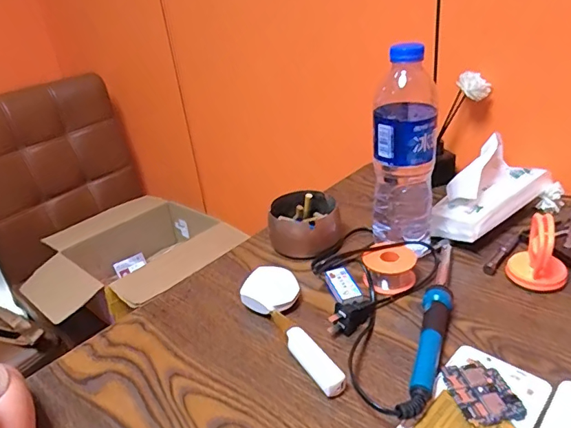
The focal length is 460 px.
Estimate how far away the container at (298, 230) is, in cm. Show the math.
Edge pixels: (267, 224), (342, 224)
Real size ≈ 9.1 cm
Apparent size = 342 - 267 = 75 px
Depth = focal length × real size / apparent size = 460 × 9.1 / 75 = 55.8 cm
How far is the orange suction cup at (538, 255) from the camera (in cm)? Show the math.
Edge pixels: (536, 212), (536, 292)
Real size ≈ 7.7 cm
Apparent size = 292 - 212 = 80 px
Depth = focal length × real size / apparent size = 460 × 7.7 / 80 = 44.3 cm
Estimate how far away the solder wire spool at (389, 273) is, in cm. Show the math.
Edge pixels: (361, 259), (417, 259)
Real size ≈ 5.9 cm
Apparent size = 417 - 361 = 56 px
Depth = focal length × real size / apparent size = 460 × 5.9 / 56 = 48.5 cm
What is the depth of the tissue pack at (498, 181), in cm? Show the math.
Edge pixels: (503, 153), (431, 235)
Real size ≈ 12.9 cm
Apparent size = √((503 - 431)² + (235 - 153)²) = 109 px
Depth = focal length × real size / apparent size = 460 × 12.9 / 109 = 54.4 cm
